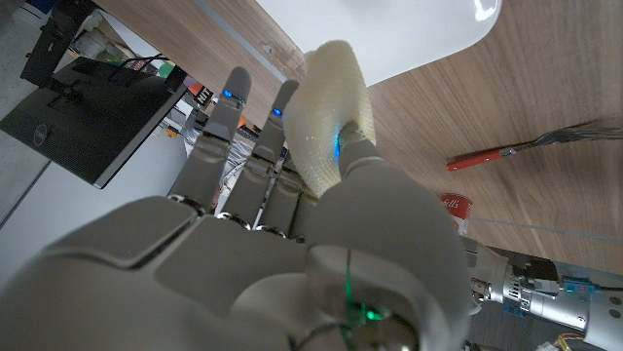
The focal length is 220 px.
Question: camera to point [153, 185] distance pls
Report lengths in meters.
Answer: 2.044 m

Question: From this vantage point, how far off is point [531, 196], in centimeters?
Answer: 39.1 cm

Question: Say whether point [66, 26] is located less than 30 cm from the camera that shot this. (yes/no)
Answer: no

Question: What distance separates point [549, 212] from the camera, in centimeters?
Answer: 41.0 cm

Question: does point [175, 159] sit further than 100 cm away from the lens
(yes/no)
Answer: yes

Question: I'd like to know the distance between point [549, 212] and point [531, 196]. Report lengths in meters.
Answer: 0.064 m

